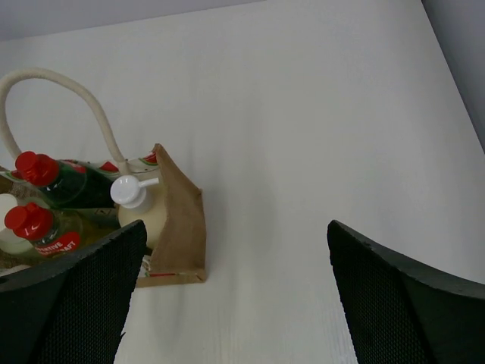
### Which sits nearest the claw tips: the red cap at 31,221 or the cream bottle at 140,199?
It would be the cream bottle.

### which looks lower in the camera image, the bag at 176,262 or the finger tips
In the camera image, the bag at 176,262 appears lower than the finger tips.

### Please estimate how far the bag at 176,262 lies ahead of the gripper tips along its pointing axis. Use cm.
I'd say 6.2 centimeters.

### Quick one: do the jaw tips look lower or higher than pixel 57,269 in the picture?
In the picture, the jaw tips appear higher than pixel 57,269.

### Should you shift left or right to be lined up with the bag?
Left, as far as I can tell.

